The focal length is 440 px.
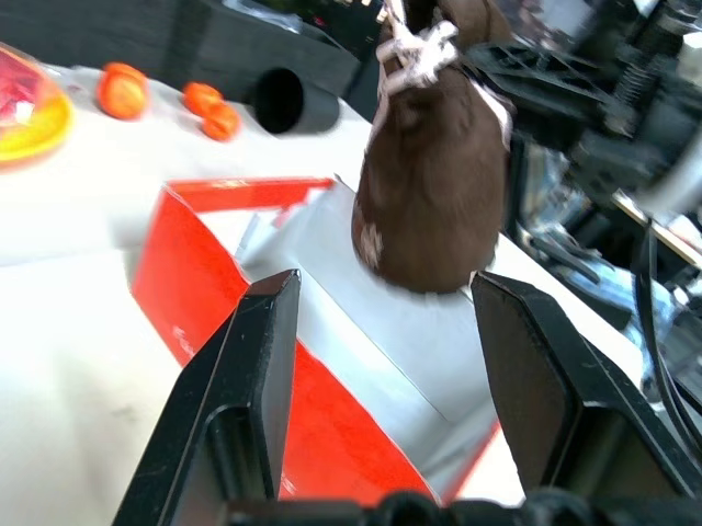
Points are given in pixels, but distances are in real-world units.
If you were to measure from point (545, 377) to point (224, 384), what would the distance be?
49 mm

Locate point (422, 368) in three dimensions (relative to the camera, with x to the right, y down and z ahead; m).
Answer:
(0.052, 0.078, 0.325)

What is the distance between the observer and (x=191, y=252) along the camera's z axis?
0.215 meters

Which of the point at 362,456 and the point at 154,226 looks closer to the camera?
the point at 362,456

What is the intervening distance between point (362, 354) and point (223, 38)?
0.425 meters

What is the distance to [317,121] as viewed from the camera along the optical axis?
60.8cm

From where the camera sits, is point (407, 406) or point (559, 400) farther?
point (407, 406)

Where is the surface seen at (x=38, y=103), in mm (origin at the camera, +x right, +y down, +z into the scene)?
(-251, -129, 343)

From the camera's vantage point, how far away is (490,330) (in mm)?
92

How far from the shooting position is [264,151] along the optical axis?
53.2 centimetres

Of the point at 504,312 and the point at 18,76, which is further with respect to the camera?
the point at 18,76

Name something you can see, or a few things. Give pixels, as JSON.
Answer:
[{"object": "white laces", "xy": [416, 49]}]

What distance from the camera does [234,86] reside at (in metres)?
0.578

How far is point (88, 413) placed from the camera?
19.6 cm

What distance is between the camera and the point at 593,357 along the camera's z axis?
6.7 cm

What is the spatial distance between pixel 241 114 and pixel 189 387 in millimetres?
568

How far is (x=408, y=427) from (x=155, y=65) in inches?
19.40

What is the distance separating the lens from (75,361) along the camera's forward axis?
0.209 m
